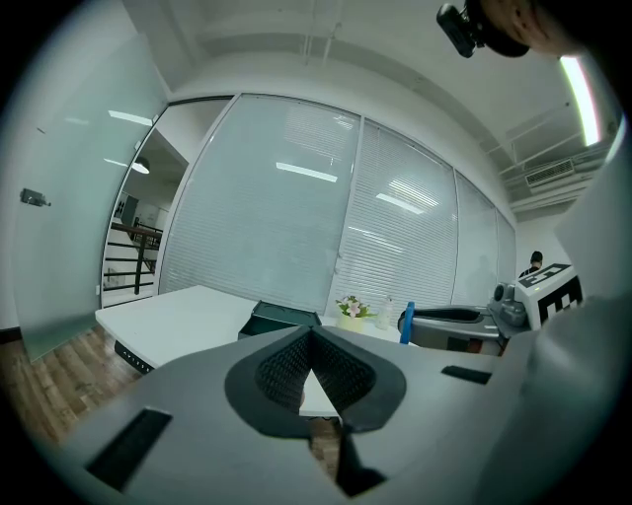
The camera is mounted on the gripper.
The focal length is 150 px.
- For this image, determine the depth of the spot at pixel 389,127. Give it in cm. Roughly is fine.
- 107 cm
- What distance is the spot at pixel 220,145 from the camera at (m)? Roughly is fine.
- 0.85 m
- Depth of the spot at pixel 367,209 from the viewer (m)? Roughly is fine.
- 0.96 m
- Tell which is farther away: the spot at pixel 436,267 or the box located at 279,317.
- The spot at pixel 436,267
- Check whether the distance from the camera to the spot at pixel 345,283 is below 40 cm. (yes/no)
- No
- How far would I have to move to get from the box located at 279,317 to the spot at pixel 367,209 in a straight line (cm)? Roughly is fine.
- 85 cm
